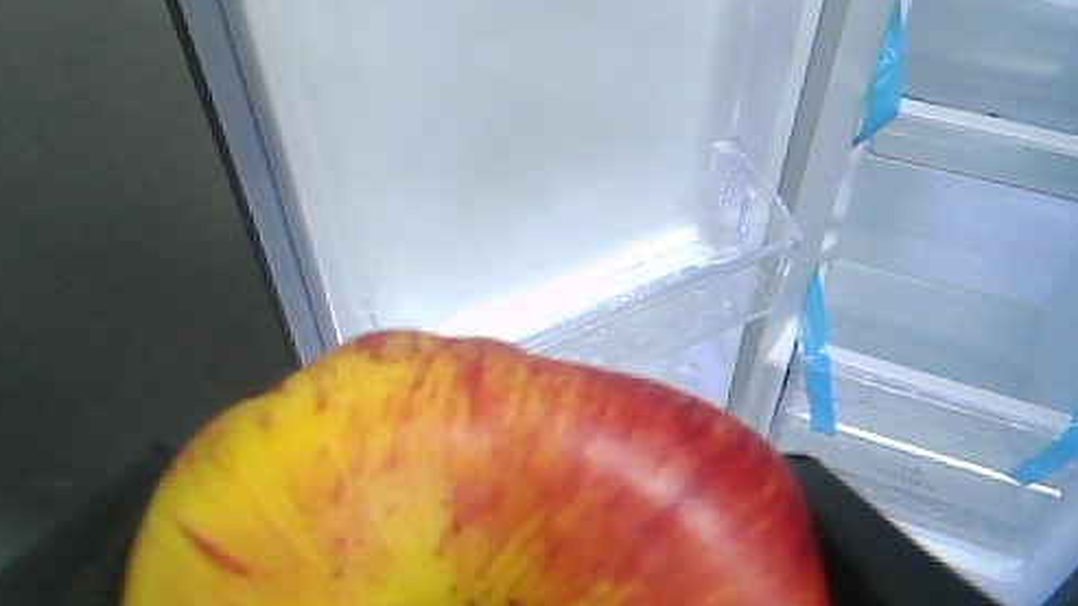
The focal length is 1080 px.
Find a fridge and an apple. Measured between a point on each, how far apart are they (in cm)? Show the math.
Fridge: pixel (762, 90), depth ≈ 66.9 cm
Apple: pixel (451, 578), depth ≈ 8.9 cm
Difference across the image ≈ 21.6 cm
Depth difference = 66.9 - 8.9 = 58.0 cm
Total distance = √(difference across the image² + depth difference²) = √(21.6² + 58.0²) = 61.9 cm
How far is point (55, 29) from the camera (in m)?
2.124
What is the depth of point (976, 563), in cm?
122.2
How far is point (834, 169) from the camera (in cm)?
82.4
